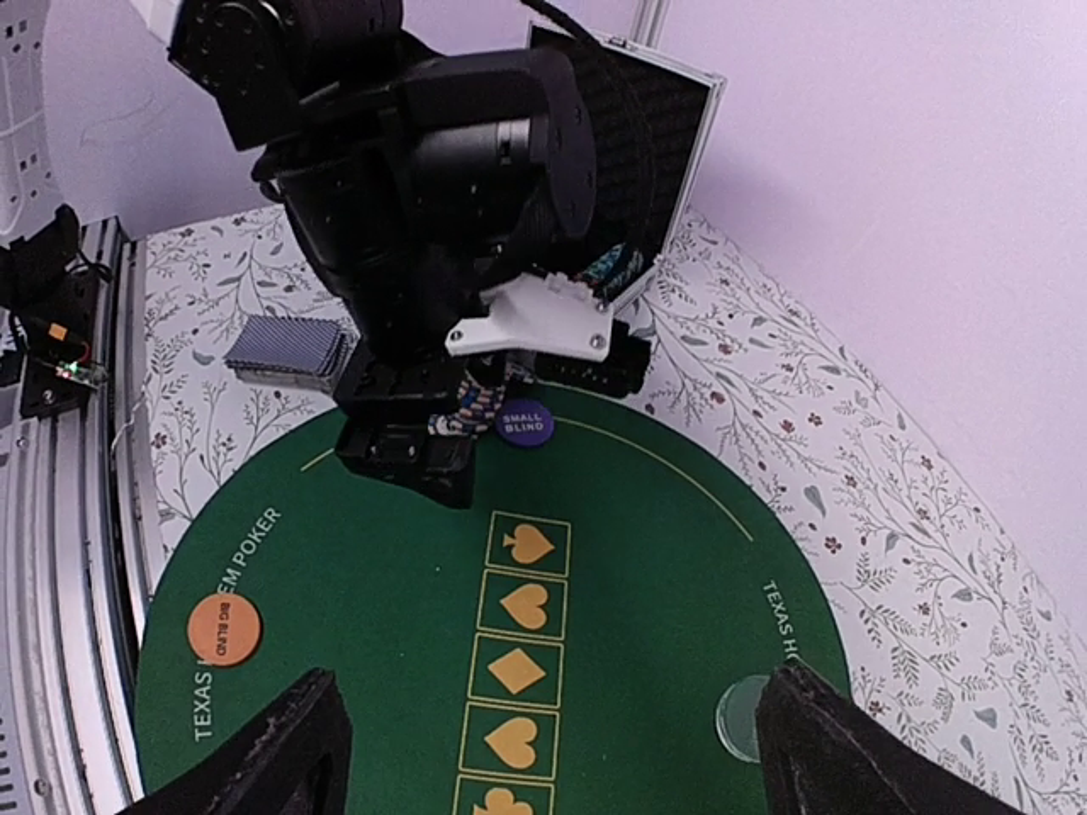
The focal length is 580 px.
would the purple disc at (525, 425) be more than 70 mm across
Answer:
No.
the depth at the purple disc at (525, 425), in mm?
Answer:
About 449 mm.
